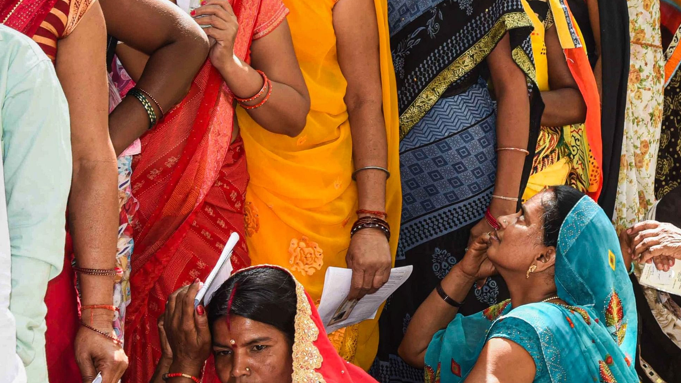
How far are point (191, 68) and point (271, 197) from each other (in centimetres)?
46

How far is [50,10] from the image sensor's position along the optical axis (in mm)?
1918

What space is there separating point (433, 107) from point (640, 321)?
0.98 meters

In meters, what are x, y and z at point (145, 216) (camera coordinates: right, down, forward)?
(-0.38, 0.05, 2.42)

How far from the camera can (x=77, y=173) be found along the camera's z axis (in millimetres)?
1982

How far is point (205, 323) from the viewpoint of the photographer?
2173 millimetres

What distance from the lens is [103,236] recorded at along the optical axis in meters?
2.01

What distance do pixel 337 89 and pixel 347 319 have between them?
19.6 inches

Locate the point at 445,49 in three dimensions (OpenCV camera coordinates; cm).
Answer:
(24, -33, 276)

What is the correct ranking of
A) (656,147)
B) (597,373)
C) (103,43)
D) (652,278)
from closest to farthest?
(103,43)
(597,373)
(652,278)
(656,147)

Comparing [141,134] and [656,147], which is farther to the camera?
[656,147]

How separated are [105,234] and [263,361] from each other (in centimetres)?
36

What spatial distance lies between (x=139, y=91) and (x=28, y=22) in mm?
336

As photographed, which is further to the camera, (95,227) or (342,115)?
(342,115)

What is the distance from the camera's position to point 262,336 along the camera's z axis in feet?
7.02

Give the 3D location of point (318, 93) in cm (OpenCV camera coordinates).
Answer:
(-5, -21, 258)

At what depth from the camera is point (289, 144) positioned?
254 centimetres

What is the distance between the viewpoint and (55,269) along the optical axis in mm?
1779

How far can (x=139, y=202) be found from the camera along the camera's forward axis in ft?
7.93

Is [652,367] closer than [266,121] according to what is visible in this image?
No

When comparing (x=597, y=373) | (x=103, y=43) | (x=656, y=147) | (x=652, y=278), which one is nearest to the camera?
(x=103, y=43)

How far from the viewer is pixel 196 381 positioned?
86.8 inches

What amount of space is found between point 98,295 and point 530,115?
48.9 inches
